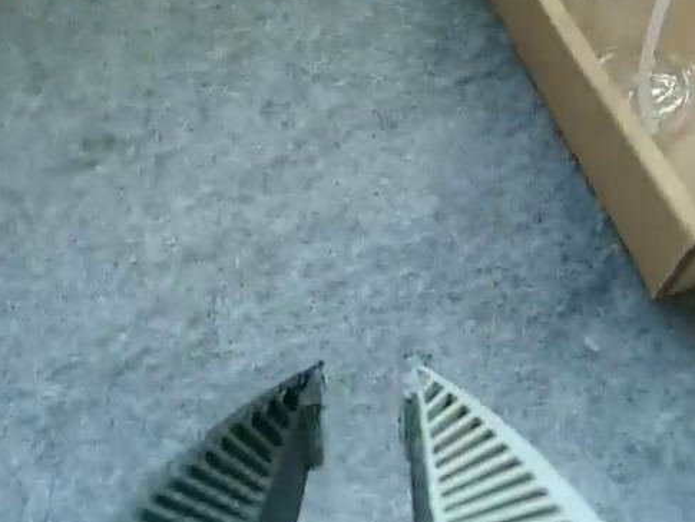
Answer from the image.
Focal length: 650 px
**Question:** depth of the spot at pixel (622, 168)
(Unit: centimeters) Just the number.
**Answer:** 18.1

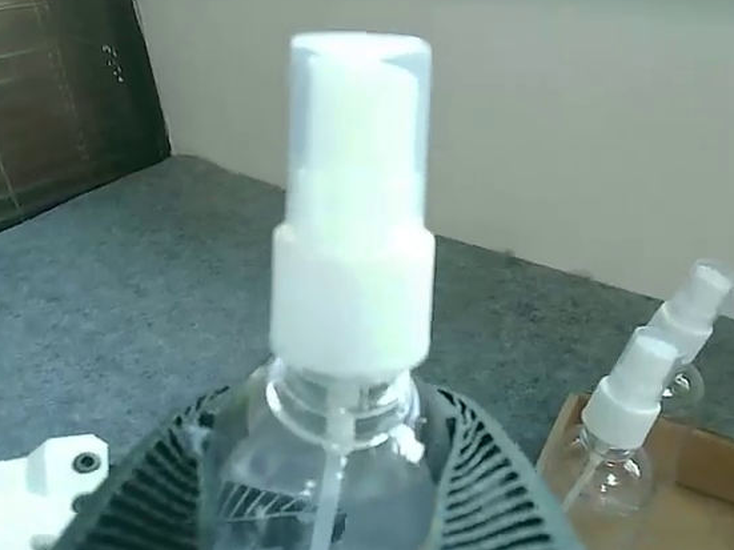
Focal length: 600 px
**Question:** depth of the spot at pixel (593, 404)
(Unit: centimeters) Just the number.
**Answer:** 21.9

